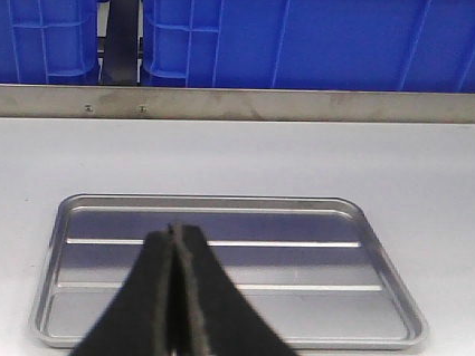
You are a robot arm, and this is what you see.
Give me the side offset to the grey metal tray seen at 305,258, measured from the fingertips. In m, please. 0.097 meters to the right
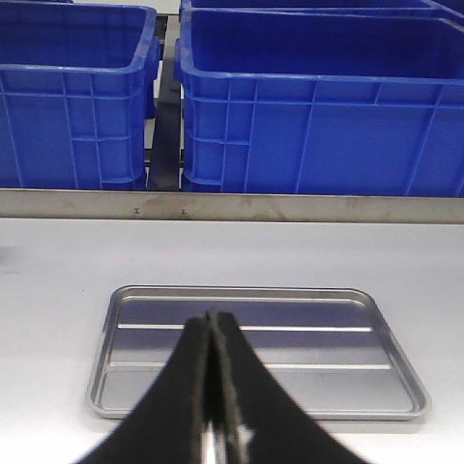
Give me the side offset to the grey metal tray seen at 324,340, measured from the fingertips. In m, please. 0.097 meters to the right
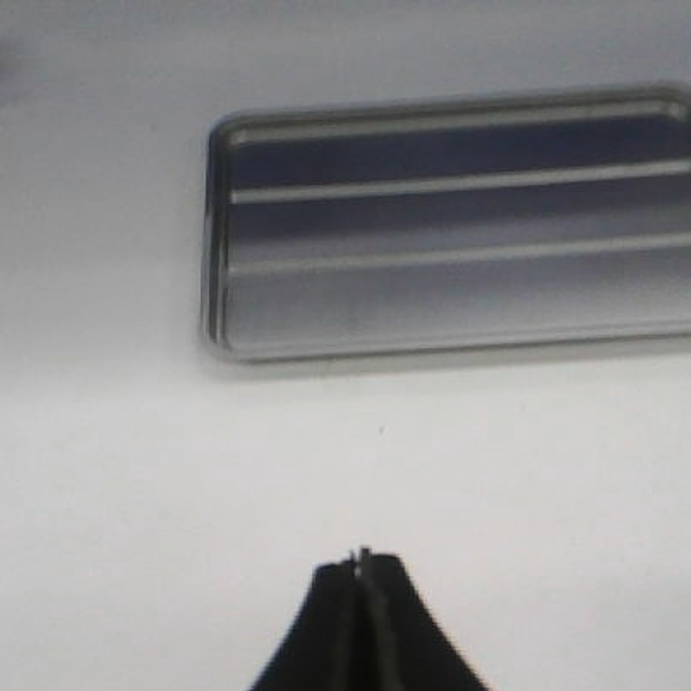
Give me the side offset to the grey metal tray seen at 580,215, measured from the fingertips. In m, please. 0.100 meters to the right
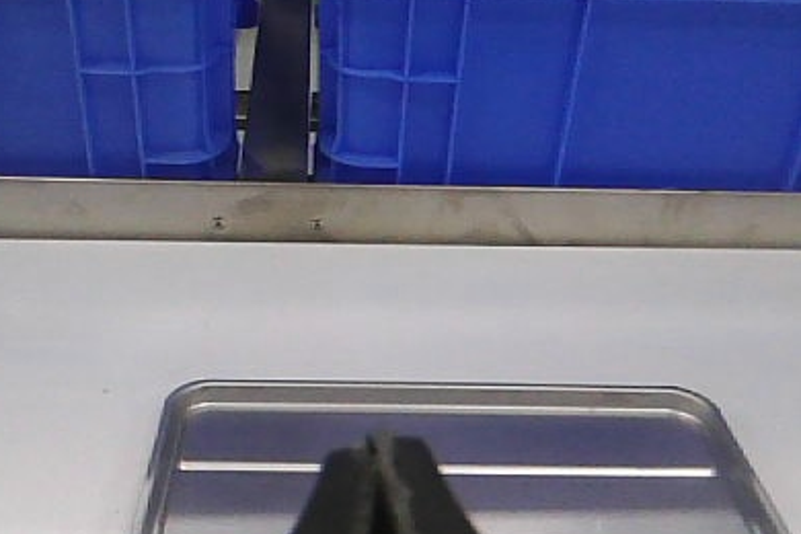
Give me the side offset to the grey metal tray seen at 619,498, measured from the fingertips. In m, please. 0.097 meters to the right
